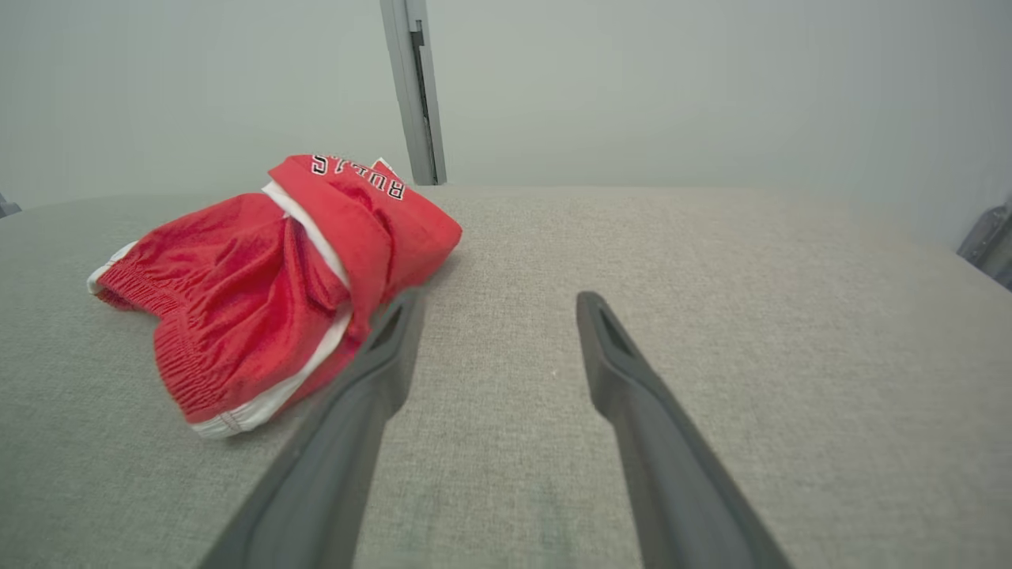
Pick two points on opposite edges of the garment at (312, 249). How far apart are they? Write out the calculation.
Physical size ≈ 15.3 cm
Edges: (157, 365), (403, 182)
Size in the image = √((403 - 157)² + (365 - 182)²) = 307 px
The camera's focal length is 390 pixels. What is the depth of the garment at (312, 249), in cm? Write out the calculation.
Distance = focal length × physical size / size in the image = 390 × 15.3 / 307 = 19.4 cm
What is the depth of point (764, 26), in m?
0.517
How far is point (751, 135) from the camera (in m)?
0.598
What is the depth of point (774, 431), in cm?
16.9
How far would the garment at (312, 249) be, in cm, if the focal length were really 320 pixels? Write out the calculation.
Distance = focal length × physical size / size in the image = 320 × 15.3 / 307 = 15.9 cm
